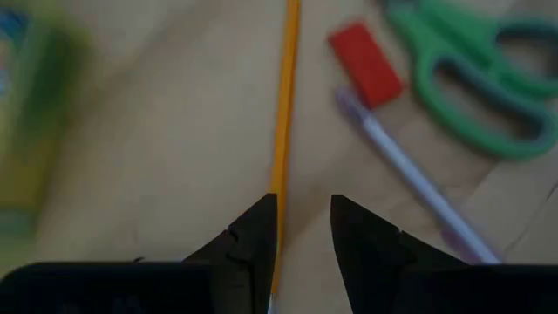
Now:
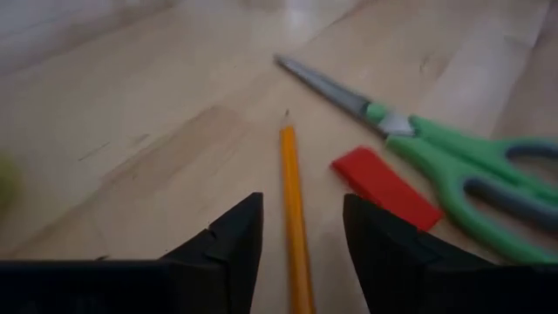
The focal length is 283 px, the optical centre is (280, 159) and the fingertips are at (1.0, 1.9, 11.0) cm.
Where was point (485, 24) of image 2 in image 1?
out of view
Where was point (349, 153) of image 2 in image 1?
[344, 29]
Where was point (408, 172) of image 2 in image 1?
[393, 46]
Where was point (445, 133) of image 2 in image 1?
[443, 8]
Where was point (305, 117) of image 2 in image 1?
out of view
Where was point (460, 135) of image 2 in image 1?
[461, 12]
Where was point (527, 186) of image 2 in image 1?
[497, 70]
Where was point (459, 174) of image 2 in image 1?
[436, 54]
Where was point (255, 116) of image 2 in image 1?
out of view
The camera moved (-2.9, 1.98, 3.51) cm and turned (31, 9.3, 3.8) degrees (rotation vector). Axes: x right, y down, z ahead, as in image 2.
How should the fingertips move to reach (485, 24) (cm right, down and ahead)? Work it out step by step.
In image 1: out of view, so can't triangulate
Depth ≈ 24.8 cm
Right of the camera ≈ 18.2 cm
Down from the camera ≈ -12.0 cm
Offset = (right, down, depth) − fingertips = (18.2, -12.0, 24.8) − (1.0, 1.9, 11.0) = (17.2, -13.9, 13.8) cm
Between the fingers? no
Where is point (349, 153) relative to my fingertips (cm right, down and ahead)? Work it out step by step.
In image 1: (344, 29)
Lens distortion: small
With the camera's turn undone = (344, 29) rotated by (-31, -9.3, -3.8) degrees = (290, 189)
Parallax in x = 290 − 349 = -59 px
Pixels from centre = 290 − 280 = 10 px
Depth = (focal length × move right − pixels from centre × move ahead) / parallax = (283 × (-2.9) − 10 × 3.51) / (-59) = (-820.7 − 35.1) / (-59) = -855.8 / (-59) = 14.5 cm
Right of the camera = (x − centre x) × depth / focal length = (349 − 280) × 14.5 / 283 = 3.5 cm
Down from the camera = (y − centre y) × depth / focal length = (153 − 159) × 14.5 / 283 = -0.3 cm
Offset = (right, down, depth) − fingertips = (3.5, -0.3, 14.5) − (1.0, 1.9, 11.0) = (2.5, -2.2, 3.5) cm
Between the fingers? no
